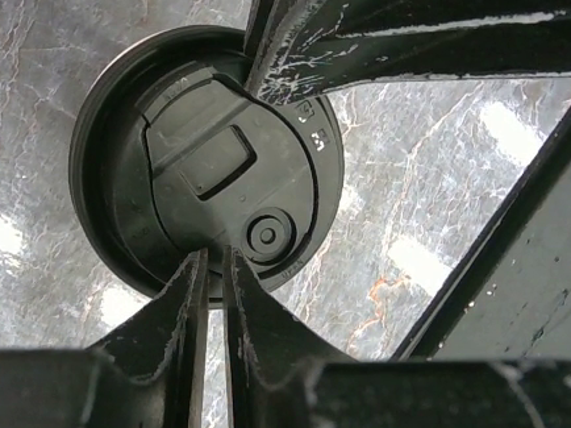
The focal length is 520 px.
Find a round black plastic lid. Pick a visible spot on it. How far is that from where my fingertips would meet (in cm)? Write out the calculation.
Where the fingertips would meet: at (213, 261), depth: about 14.9 cm
Round black plastic lid: at (183, 165), depth: about 14.3 cm
Ahead = object depth - fingertip depth = 14.3 - 14.9 = -0.6 cm
Right of the fingertips: about -0.8 cm
Down from the fingertips: about -2.7 cm
Straight-line distance = sqrt(ahead^2 + right^2 + down^2) = sqrt((-0.6)^2 + (-0.8)^2 + (-2.7)^2) = 2.9 cm
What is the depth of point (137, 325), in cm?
9.0
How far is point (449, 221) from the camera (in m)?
0.310
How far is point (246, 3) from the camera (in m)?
0.251
